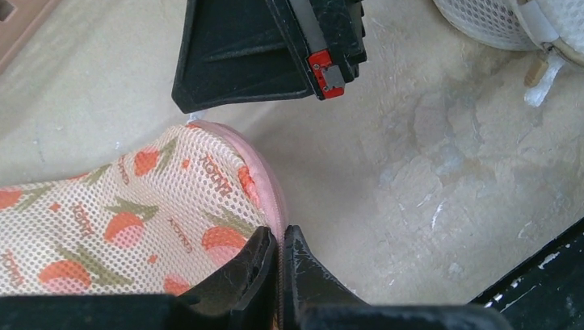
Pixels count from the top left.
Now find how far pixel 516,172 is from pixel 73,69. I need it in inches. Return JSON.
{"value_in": 12.9}
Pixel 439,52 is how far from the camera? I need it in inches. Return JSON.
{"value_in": 9.6}
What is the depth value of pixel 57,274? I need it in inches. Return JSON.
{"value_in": 8.1}
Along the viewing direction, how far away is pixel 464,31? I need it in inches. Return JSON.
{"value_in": 9.4}
